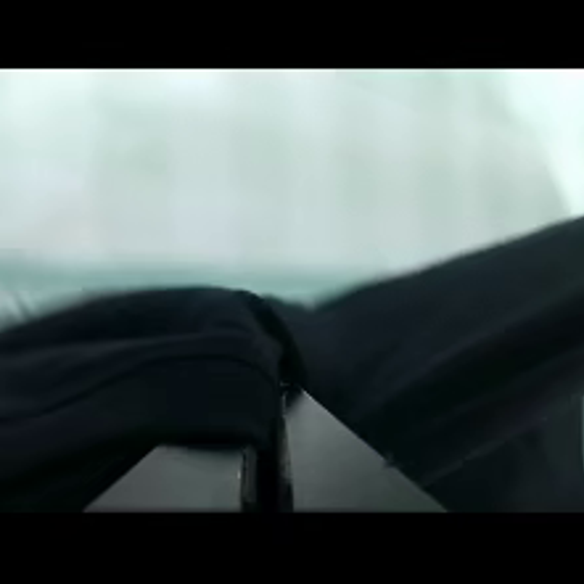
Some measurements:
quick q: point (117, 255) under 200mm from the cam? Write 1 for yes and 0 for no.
0

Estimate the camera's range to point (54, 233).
About 282mm

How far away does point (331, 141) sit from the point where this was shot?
About 392mm

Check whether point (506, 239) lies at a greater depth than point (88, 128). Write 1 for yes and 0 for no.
1

